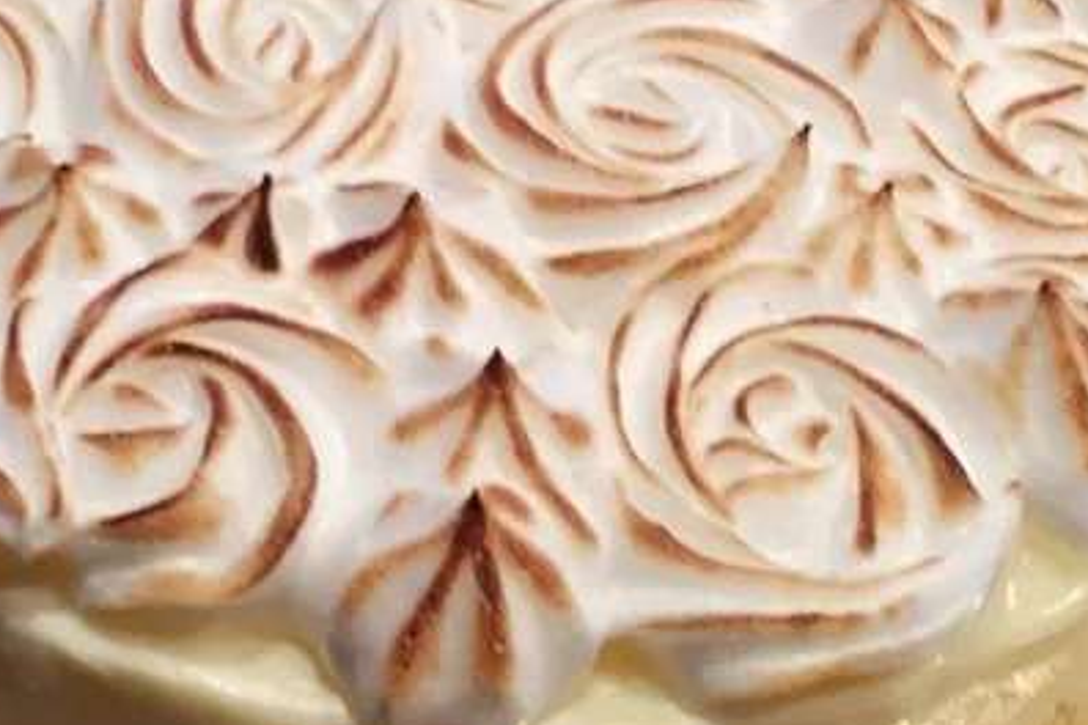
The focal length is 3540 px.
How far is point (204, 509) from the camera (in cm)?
53.5
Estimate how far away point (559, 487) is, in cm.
54.1
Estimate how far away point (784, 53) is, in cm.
60.4
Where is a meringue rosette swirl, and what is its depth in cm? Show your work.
Pixel: (798, 481)
Opposite edges: (655, 289), (913, 646)
Size in pixels = √((913 − 655)² + (646 − 289)²) = 440 px
Actual size ≈ 6.8 cm
Depth = focal length × actual size ÷ size in pixels = 3540 × 6.8 ÷ 440 = 54.7 cm
